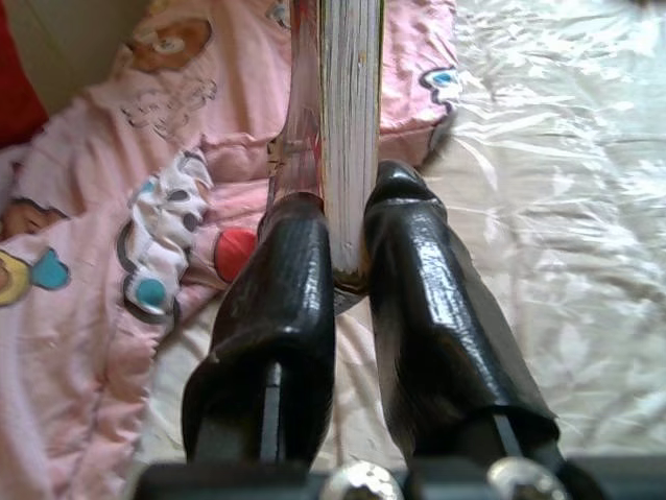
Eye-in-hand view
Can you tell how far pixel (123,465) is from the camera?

35.0 centimeters

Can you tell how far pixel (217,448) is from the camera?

6.5 centimeters

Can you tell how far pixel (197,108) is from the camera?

63.7 centimeters

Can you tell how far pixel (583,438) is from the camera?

35.0 centimeters

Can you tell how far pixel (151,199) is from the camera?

43.8 centimeters

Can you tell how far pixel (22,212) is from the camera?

51.4 centimeters

